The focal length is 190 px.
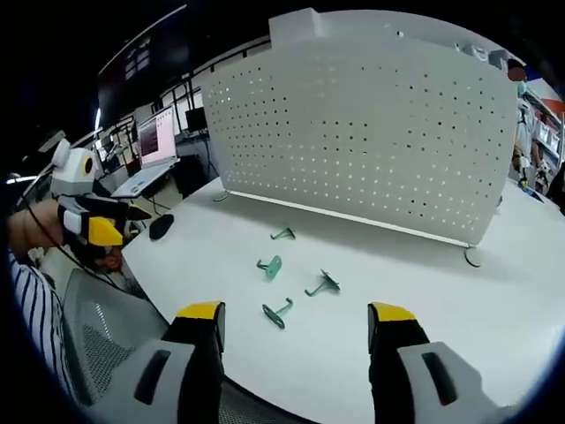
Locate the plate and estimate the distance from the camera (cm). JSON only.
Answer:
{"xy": [371, 133], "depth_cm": 27.6}

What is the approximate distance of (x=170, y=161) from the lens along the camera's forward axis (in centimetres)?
62.5

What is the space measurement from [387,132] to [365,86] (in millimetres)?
86

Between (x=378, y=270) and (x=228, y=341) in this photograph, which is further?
(x=378, y=270)

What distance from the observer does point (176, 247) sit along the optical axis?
0.377 meters

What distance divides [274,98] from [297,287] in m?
0.354

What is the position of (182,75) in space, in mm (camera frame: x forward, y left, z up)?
(402, 371, 471)

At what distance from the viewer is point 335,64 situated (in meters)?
0.229

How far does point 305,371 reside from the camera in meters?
0.168

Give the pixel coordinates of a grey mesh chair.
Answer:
(97, 344)

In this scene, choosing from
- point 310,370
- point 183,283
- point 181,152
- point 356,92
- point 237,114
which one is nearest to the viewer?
point 310,370

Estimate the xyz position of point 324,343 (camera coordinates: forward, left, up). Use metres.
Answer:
(0.198, -0.039, -0.162)

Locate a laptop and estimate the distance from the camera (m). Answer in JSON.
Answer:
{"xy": [154, 141], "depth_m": 0.622}

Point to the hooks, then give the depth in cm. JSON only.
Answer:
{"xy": [270, 267], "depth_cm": 29.2}

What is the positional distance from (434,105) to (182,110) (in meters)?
5.539

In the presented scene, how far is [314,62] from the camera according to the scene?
241 mm

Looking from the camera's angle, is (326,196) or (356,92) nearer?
(356,92)

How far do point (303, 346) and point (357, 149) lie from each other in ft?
1.060

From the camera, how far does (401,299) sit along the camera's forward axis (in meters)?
0.229

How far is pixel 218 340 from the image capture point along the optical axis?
74mm

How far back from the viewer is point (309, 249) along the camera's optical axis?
0.341 metres
